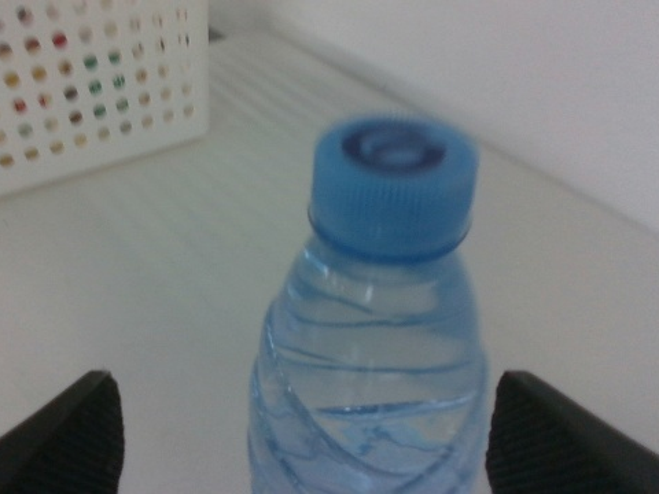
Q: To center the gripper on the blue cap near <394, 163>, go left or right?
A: For alignment with the blue cap near <394, 163>, the direction of travel is right.
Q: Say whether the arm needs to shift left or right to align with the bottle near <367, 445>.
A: With respect to the fingers, the bottle near <367, 445> is located on the right.
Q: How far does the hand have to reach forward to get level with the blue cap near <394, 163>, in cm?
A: Ignoring sideways offset, the blue cap near <394, 163> is ahead of the fingertips along the tool axis by 31.9 cm.
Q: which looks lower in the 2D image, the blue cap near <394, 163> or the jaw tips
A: In the 2D image, the jaw tips appear lower than the blue cap near <394, 163>.
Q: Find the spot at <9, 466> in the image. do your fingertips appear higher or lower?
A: In the image, the fingertips appear higher than the spot at <9, 466>.
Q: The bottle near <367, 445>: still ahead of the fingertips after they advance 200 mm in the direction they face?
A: No.
